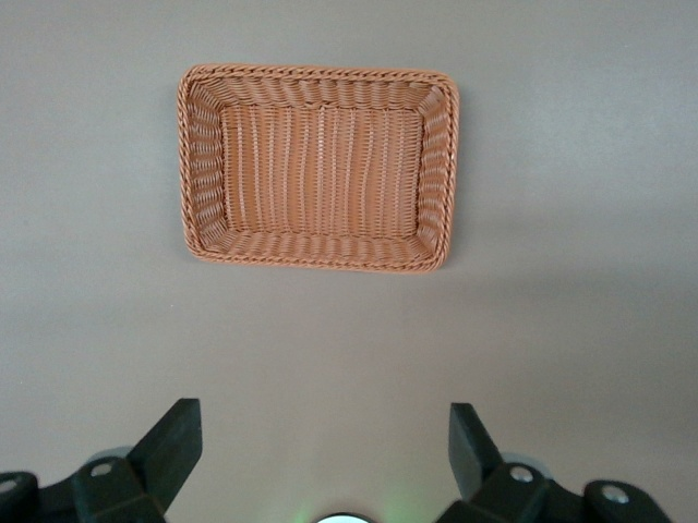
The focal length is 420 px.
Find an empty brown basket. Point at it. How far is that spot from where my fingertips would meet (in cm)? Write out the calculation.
Where the fingertips would meet: pixel (325, 425), depth ≈ 16.4 cm
Empty brown basket: pixel (320, 170), depth ≈ 58.3 cm
Forward = object depth - fingertip depth = 58.3 - 16.4 = 41.9 cm
Right of the fingertips ≈ -3.4 cm
Down from the fingertips ≈ -19.4 cm
Straight-line distance = √(forward² + right² + down²) = √(41.9² + (-3.4)² + (-19.4)²) = 46.3 cm
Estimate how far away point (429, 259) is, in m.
0.544
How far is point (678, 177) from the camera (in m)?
0.563
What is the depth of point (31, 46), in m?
0.575
